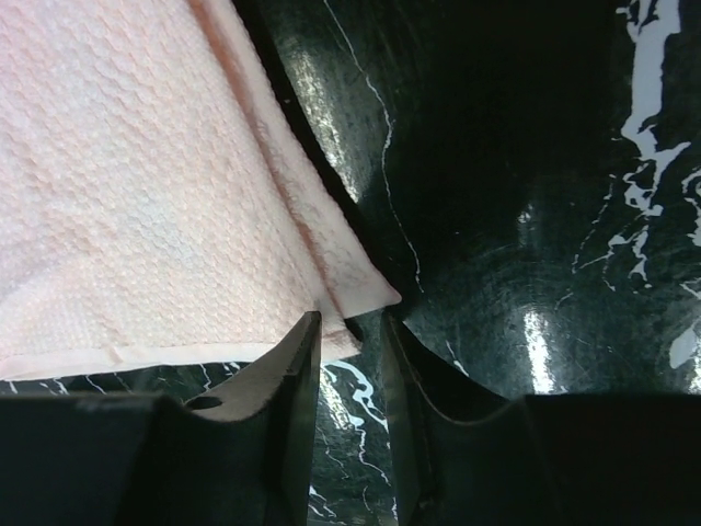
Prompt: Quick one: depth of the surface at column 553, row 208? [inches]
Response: 4.5 in

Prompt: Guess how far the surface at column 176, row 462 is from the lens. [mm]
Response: 38 mm

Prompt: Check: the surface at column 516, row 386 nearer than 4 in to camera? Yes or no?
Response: No

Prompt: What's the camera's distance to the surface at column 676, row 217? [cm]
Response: 10.7 cm

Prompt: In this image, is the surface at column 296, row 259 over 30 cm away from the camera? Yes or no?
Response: No

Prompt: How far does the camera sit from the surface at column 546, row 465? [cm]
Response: 3.1 cm

